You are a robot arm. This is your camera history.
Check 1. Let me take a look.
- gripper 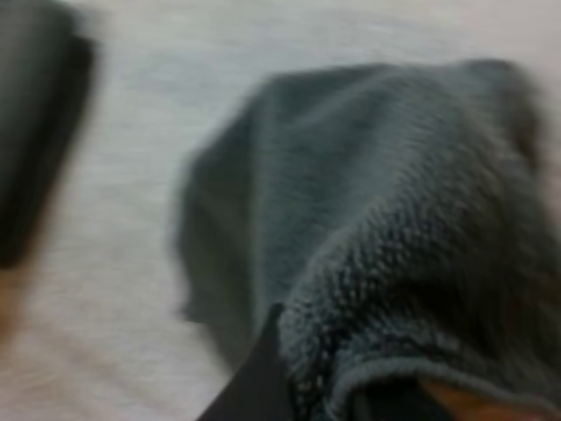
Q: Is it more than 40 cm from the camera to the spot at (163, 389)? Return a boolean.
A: false
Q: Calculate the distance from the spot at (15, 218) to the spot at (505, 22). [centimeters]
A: 31.6
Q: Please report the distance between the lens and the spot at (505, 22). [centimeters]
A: 27.3
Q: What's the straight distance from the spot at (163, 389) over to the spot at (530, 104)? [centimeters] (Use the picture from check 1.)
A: 24.9
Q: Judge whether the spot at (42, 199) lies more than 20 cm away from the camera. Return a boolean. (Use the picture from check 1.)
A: true
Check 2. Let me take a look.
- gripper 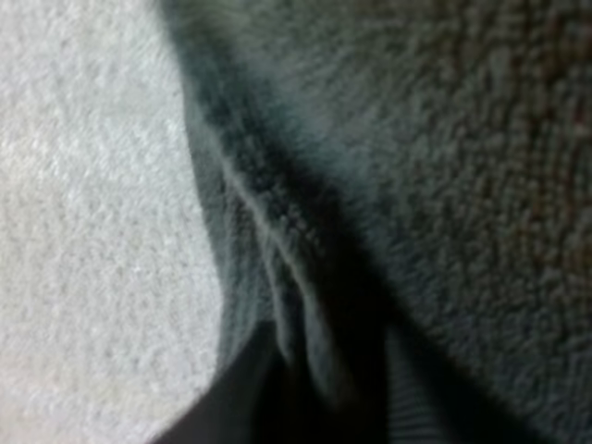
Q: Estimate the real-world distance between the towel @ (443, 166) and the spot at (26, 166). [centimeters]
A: 13.8
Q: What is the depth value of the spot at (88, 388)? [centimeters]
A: 21.2
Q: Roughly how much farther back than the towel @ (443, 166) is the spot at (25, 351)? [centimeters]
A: 10.5
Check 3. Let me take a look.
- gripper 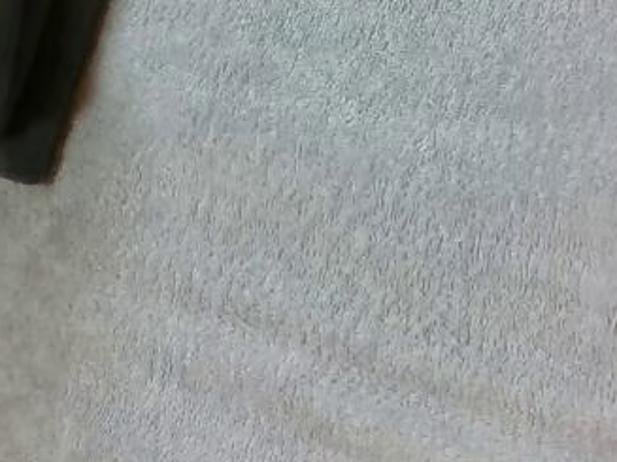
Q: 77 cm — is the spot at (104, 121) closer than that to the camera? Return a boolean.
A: true
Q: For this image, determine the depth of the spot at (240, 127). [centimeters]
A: 47.9
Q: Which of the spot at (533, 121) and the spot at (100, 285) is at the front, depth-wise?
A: spot at (533, 121)
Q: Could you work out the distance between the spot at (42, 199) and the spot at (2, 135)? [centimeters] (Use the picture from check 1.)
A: 5.4
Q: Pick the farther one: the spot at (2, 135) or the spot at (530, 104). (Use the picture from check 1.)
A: spot at (2, 135)
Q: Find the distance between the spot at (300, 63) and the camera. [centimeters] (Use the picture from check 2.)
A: 12.0
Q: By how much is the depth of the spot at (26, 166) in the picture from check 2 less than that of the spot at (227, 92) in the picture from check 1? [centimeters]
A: 14.3
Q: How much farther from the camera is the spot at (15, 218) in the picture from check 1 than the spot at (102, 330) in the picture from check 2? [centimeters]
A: 15.6
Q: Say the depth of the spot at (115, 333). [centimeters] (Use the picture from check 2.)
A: 19.5
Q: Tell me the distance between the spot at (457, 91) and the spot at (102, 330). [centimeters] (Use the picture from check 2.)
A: 14.7
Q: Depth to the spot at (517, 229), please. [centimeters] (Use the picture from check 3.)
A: 40.0
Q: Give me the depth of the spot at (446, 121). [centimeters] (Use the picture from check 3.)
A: 42.7
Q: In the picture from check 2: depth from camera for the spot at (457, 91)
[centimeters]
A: 10.8
